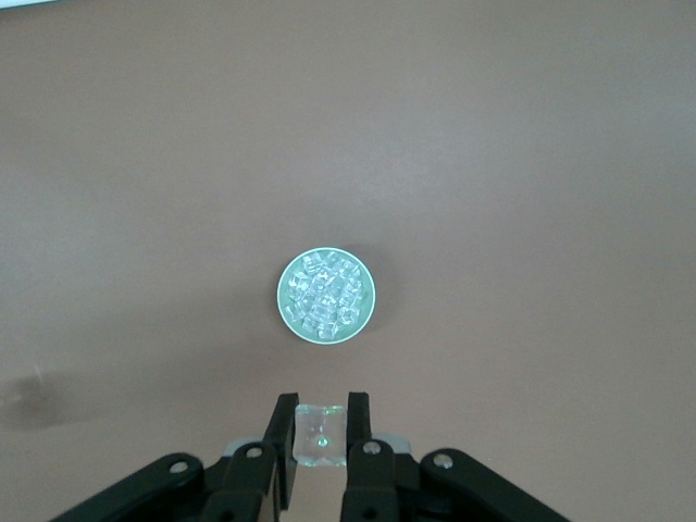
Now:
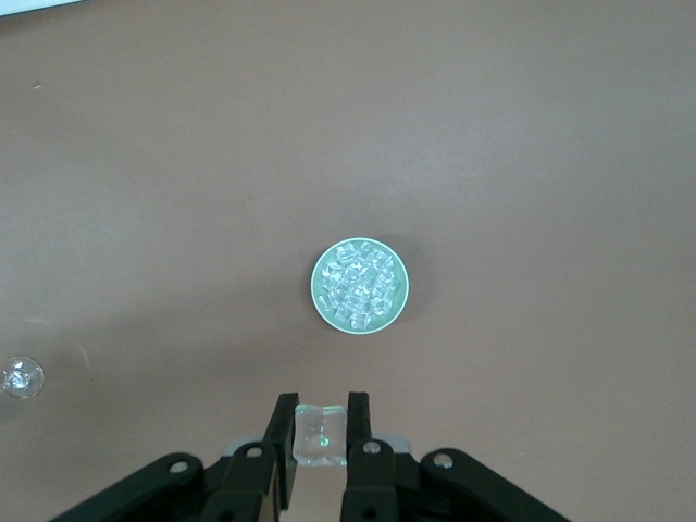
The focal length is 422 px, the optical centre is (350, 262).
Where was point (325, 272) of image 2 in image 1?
[292, 282]
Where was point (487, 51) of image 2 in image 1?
[449, 64]
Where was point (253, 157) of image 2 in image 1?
[218, 166]
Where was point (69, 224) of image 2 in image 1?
[21, 235]
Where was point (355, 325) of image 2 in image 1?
[322, 335]
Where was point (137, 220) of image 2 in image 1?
[96, 230]
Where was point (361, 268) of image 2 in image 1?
[328, 277]
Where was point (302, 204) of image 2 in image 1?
[268, 214]
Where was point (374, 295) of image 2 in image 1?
[341, 304]
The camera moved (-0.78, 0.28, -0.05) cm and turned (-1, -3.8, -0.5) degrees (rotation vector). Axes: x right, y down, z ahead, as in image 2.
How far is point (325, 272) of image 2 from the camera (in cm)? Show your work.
Match in image 1: (292, 282)
Lens distortion: small
Without the rotation = (292, 282) rotated by (1, 3.8, 0.5) degrees = (320, 274)
Disparity in x = 320 - 325 = -5 px, too small to triangulate
Estimated depth: about 59.3 cm
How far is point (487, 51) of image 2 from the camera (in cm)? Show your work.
Match in image 1: (449, 64)
Lens distortion: small
Without the rotation = (449, 64) rotated by (1, 3.8, 0.5) degrees = (482, 52)
Disparity in x = 482 - 487 = -5 px, too small to triangulate
Estimated depth: about 58.0 cm
